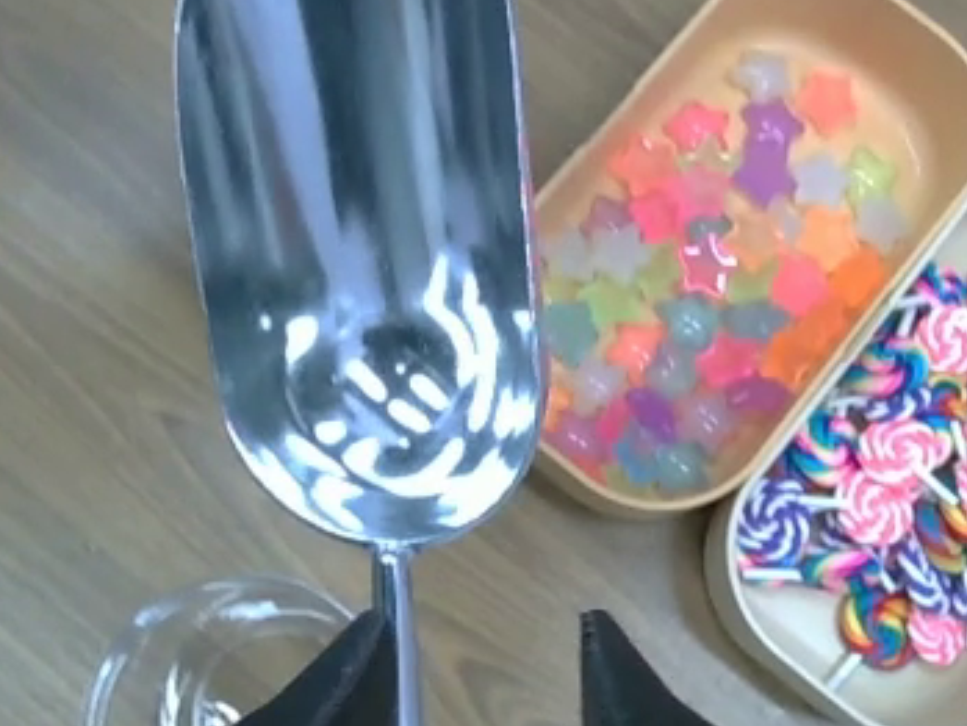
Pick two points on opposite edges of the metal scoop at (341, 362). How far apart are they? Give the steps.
True size: about 5.7 cm
Edge pixels: (213, 374), (538, 344)
Apparent size = sqrt((538 - 213)^2 + (374 - 344)^2) = 326 px
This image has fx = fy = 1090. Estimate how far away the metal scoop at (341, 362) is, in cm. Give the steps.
Distance from the camera = focal length * true size / apparent size = 1090 * 5.7 / 326 = 19.1 cm
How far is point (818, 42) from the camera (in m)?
0.376
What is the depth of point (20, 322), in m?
0.356
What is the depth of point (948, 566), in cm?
33.9
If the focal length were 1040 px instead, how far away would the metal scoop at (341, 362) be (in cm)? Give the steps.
Distance from the camera = focal length * true size / apparent size = 1040 * 5.7 / 326 = 18.2 cm
